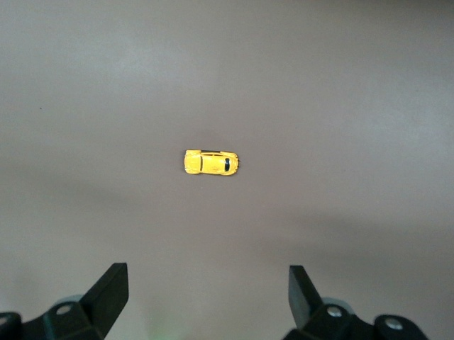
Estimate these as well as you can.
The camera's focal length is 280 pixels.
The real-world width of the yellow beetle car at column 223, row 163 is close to four centimetres.
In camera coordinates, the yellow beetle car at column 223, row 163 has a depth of fifty-two centimetres.
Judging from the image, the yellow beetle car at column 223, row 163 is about ten centimetres long.
